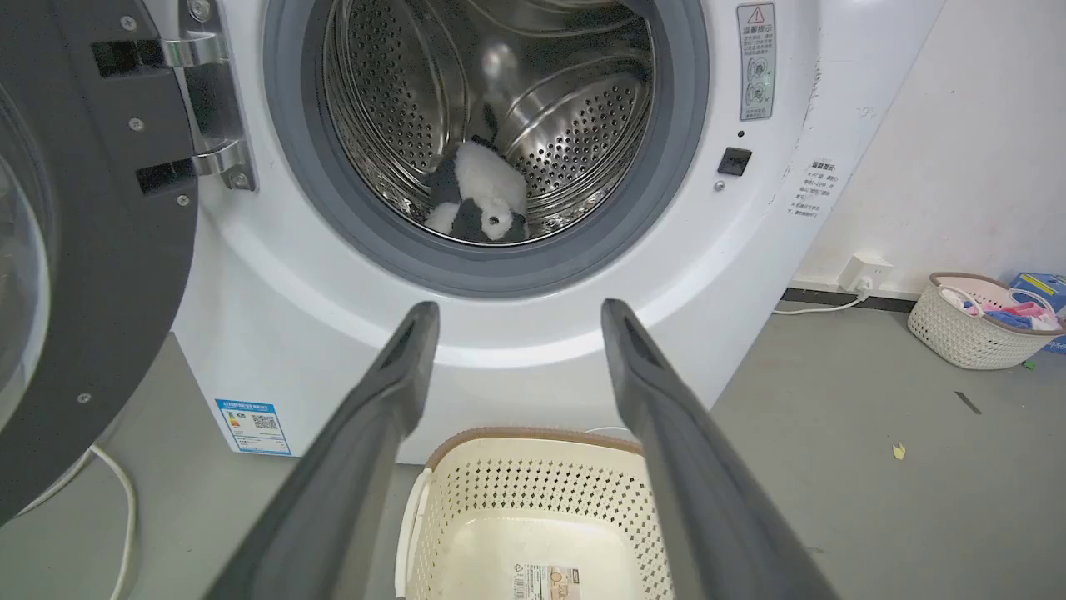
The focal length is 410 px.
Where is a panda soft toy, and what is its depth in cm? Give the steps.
Pixel: (475, 184)
Edge pixels: (430, 189), (525, 189)
Span in pixels = 525 - 430 = 95 px
Actual span ≈ 14.2 cm
Distance = focal length × actual span / span in pixels = 410 × 14.2 / 95 = 61.3 cm
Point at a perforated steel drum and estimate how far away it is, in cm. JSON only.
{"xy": [523, 73], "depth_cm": 64.1}
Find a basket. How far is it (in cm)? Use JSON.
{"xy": [530, 519], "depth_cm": 53.3}
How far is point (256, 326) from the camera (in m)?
0.40
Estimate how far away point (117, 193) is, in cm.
24.8
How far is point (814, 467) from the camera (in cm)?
66.9
